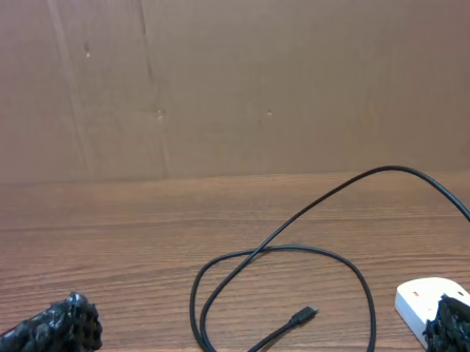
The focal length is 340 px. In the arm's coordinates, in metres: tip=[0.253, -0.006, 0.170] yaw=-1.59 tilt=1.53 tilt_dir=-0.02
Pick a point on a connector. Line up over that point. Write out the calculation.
Connector: at (306, 314)
Where the gripper would land: below the image
Error right in the image ≈ 0.029 m
Error up in the image ≈ 0.167 m
Image right, in the arm's axes = (cos(yaw), sin(yaw)) = (cos(-1.59), sin(-1.59)) = (-0.019, -1.000)
Image up, in the arm's axes = (-sin(yaw), cos(yaw)) = (1.000, -0.019)
Move = error right × image right + error up × image up = 0.029 × (-0.019, -1.000) + 0.167 × (1.000, -0.019) = (0.166, -0.032) m
Goal = tip + move = (0.253, -0.006) + (0.166, -0.032) = (0.419, -0.038) m
Distance to move = √(0.166² + (-0.032)²) = 0.169 m
Lined up already (within 0.02 m)? 0.169 ≥ 0.02, so no
